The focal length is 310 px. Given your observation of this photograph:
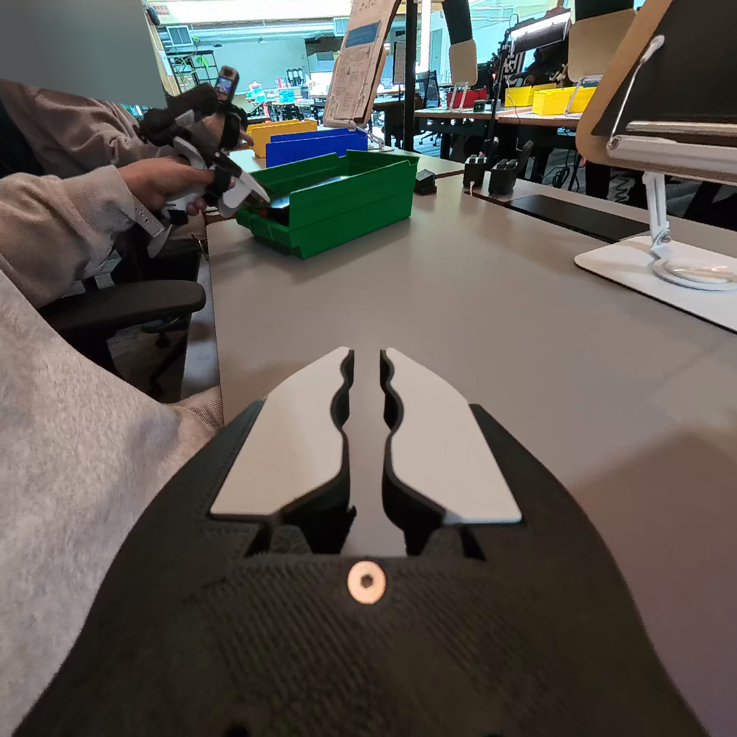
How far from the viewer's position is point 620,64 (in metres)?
0.340

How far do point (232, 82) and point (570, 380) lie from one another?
0.611 m

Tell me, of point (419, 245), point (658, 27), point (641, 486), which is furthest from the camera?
point (419, 245)

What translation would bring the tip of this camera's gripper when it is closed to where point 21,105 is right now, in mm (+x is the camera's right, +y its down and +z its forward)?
(-783, -586, 552)

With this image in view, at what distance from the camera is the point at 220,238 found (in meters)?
0.632

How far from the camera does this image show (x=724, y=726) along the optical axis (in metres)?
0.129

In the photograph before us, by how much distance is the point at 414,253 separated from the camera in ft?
1.651

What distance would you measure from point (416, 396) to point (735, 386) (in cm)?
33.0

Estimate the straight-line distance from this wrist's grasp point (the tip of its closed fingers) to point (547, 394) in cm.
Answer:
19.9

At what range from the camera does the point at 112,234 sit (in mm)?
404

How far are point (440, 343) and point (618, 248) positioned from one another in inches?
13.43

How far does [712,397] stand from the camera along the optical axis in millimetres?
251

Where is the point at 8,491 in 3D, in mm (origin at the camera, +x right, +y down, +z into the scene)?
(-213, 73, 183)

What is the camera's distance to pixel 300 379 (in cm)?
10.6

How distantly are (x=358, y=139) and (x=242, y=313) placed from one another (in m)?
0.741

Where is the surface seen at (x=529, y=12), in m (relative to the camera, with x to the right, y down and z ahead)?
(2.485, -5.507, 4.783)

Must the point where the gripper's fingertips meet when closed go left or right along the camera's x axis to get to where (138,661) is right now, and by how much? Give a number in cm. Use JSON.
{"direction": "left", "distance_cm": 3.1}

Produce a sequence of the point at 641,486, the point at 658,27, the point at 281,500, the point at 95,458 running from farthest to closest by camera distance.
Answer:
1. the point at 658,27
2. the point at 95,458
3. the point at 641,486
4. the point at 281,500

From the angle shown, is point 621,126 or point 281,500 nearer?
point 281,500

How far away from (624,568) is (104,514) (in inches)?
12.68

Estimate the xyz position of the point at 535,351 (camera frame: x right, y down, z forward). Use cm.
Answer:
(16.6, -1.7, 30.7)

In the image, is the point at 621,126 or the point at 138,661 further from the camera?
the point at 621,126

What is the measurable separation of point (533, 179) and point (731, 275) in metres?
2.423

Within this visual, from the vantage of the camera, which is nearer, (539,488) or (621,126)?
(539,488)

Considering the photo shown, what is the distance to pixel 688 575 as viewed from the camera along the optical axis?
167mm

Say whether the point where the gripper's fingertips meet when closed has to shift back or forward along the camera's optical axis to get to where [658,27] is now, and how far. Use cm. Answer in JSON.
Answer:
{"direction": "forward", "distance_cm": 16.6}

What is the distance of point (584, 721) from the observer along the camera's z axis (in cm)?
3.8
